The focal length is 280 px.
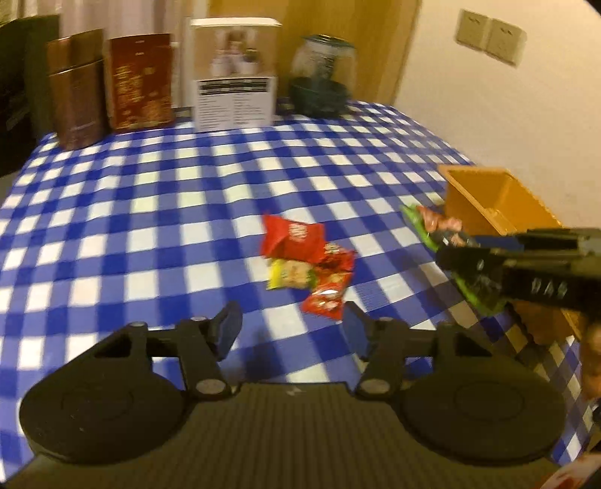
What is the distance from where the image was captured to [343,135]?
475 mm

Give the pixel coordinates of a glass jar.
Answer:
(323, 75)

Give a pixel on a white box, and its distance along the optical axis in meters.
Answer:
[235,75], 0.374 meters

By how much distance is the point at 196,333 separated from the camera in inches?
3.48

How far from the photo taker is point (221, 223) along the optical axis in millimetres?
279

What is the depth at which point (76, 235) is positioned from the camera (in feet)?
0.759

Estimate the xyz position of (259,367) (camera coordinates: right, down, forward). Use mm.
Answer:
(-23, 91, 182)

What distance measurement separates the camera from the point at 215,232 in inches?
10.62

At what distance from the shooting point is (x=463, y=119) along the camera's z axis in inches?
19.86

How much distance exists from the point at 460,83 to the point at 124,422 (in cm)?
71.6

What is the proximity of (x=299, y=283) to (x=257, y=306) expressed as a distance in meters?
0.040

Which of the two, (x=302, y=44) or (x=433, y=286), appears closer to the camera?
(x=433, y=286)

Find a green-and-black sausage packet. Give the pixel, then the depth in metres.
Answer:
[436, 230], 0.189 metres

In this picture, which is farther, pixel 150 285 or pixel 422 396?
pixel 150 285

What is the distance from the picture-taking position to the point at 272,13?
421 millimetres

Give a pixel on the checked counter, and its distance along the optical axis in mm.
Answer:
(150, 226), 260 mm

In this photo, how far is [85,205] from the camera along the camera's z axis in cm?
26.3

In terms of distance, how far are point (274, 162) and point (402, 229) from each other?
190 millimetres

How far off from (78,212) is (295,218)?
0.252m

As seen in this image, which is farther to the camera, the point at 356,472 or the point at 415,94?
the point at 415,94

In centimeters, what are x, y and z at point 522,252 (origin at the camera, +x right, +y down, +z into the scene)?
(13.7, 0.9, 12.5)

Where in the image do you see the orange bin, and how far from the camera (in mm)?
(485, 196), 358 mm
